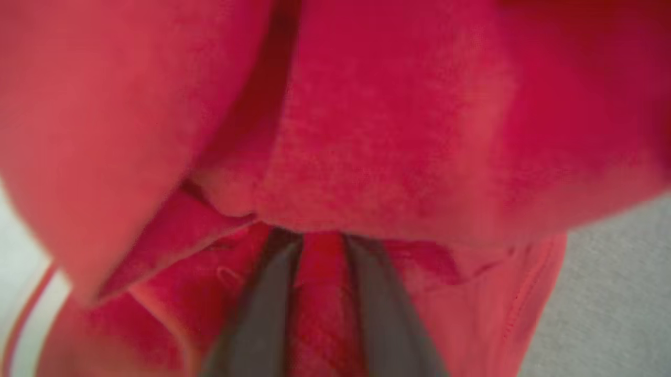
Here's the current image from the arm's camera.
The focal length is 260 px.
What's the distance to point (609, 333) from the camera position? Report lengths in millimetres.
94 millimetres

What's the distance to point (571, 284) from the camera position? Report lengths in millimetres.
91 millimetres

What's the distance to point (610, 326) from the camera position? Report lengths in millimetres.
93 millimetres

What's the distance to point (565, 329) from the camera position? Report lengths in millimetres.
93 millimetres

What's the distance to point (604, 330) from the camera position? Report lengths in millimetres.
93 millimetres

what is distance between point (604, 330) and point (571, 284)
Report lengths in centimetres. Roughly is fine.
3 centimetres

